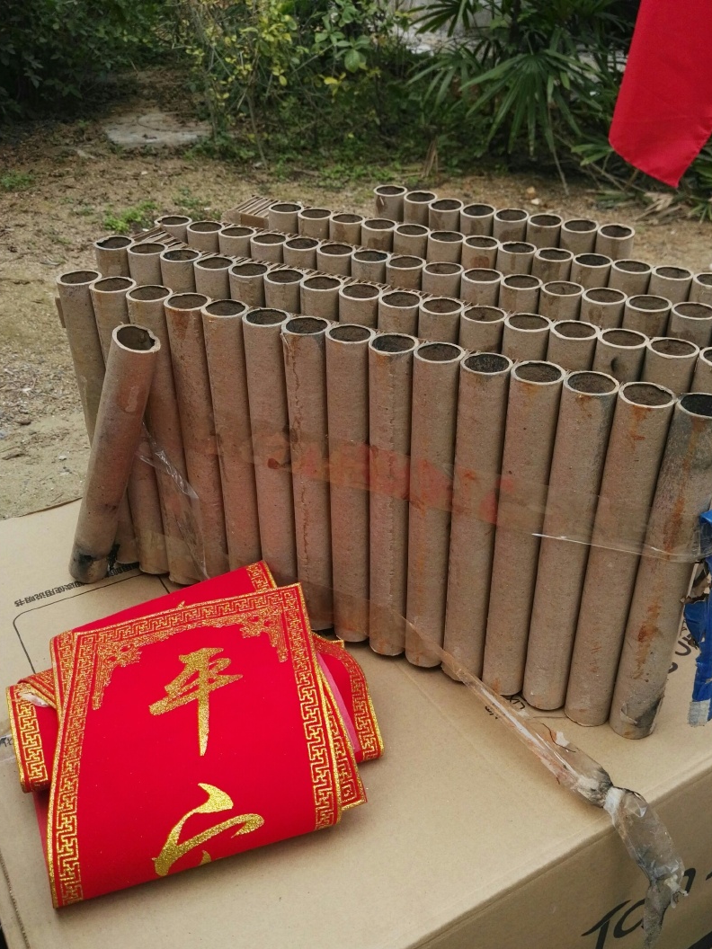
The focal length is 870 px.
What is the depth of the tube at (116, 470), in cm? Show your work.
Edges: (139, 327), (87, 583)
True size ≈ 23.4 cm
Apparent size = sqrt((139 - 87)^2 + (583 - 327)^2) = 261 px
Depth = focal length * true size / apparent size = 870 * 23.4 / 261 = 78.0 cm
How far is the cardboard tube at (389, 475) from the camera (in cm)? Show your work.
Edges: (391, 333), (391, 655)
True size ≈ 27.0 cm
Apparent size = 655 - 333 = 322 px
Depth = focal length * true size / apparent size = 870 * 27.0 / 322 = 73.0 cm
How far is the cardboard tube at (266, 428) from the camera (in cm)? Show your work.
Edges: (269, 308), (276, 579)
True size ≈ 23.6 cm
Apparent size = sqrt((276 - 269)^2 + (579 - 308)^2) = 271 px
Depth = focal length * true size / apparent size = 870 * 23.6 / 271 = 75.8 cm
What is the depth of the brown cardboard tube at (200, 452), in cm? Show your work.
Edges: (185, 292), (208, 575)
True size ≈ 26.0 cm
Apparent size = sqrt((208 - 185)^2 + (575 - 292)^2) = 284 px
Depth = focal length * true size / apparent size = 870 * 26.0 / 284 = 79.6 cm
